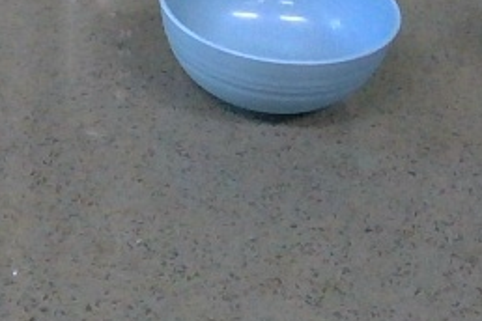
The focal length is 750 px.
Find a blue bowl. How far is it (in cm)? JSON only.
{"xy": [277, 28], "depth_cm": 47.6}
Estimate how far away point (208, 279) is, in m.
0.32
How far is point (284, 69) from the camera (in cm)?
37.3
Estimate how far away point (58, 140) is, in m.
0.39
